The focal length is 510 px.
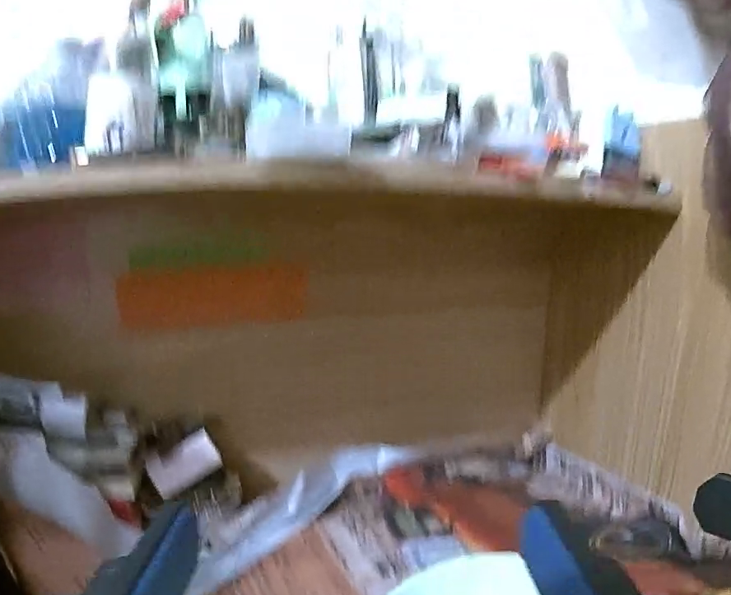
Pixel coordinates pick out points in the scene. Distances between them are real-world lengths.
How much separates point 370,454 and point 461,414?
0.125 meters

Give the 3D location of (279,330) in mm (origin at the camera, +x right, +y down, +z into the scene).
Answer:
(-90, 34, 524)

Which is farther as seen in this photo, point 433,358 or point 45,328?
point 433,358

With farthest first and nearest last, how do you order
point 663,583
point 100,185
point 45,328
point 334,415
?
1. point 334,415
2. point 45,328
3. point 663,583
4. point 100,185

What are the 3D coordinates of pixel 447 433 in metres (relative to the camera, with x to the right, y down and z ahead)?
(0.102, 0.165, 0.601)

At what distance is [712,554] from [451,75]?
22.15 inches

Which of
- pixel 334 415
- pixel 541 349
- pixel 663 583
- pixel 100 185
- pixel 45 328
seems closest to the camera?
pixel 100 185

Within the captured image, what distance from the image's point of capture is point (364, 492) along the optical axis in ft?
1.753

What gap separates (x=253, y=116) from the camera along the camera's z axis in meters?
0.283

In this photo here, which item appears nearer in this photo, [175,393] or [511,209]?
[175,393]

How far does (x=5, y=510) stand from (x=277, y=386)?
308mm

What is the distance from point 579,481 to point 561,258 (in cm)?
27.3

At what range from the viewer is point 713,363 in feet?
1.252

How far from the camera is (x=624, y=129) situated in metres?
0.452

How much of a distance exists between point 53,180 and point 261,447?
368 millimetres

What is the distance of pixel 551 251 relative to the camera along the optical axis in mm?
608

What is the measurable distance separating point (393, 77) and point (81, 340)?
41.8cm

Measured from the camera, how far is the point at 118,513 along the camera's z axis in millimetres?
375

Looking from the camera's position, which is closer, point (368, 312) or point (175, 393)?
point (175, 393)

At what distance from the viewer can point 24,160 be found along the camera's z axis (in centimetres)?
28.1

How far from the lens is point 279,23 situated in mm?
486

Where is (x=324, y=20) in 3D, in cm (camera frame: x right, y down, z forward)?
(-4.2, -30.6, 49.2)

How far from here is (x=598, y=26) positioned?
0.537 metres
